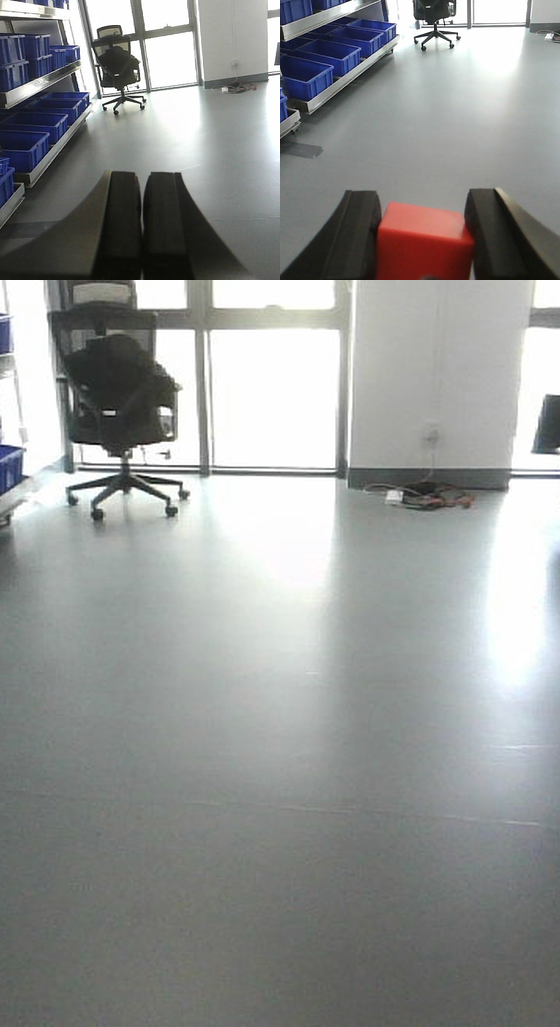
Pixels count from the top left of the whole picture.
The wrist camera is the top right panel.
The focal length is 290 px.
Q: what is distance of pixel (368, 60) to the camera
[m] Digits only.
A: 2.89
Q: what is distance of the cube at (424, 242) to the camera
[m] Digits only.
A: 0.10
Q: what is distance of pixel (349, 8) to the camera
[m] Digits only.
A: 2.52
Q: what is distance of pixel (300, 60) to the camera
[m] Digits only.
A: 2.38
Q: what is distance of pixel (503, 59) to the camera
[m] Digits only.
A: 3.09
